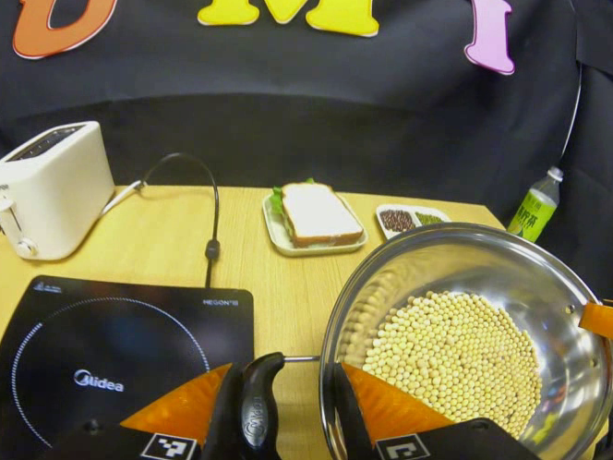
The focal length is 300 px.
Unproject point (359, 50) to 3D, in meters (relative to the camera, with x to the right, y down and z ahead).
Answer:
(0.104, -0.384, 0.453)

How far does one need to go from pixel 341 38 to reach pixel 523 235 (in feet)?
1.628

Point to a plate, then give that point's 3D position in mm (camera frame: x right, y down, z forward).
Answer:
[303, 250], at (-4, 30, 377)

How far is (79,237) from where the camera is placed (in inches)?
12.73

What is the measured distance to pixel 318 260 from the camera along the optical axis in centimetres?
38.1

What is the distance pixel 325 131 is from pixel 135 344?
0.507 meters

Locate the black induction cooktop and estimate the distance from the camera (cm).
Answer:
[114, 357], 18.0 cm

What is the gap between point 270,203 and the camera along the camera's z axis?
472 millimetres

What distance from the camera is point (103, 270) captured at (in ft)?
0.993

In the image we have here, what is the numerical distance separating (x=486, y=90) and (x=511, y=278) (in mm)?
523

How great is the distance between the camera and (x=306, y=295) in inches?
12.90

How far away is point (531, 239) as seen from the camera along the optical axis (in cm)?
37.1

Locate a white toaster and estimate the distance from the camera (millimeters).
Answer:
[50, 190], 253 millimeters

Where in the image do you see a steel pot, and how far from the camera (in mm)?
[537, 273], 220 mm

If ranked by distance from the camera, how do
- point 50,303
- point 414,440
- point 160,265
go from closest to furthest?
1. point 414,440
2. point 50,303
3. point 160,265

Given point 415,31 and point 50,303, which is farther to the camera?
point 415,31

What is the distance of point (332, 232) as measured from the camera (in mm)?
389

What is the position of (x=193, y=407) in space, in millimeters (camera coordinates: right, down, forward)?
(-43, 78, 88)

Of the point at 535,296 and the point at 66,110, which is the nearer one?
the point at 535,296

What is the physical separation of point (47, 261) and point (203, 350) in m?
0.289

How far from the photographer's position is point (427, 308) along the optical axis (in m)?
0.232
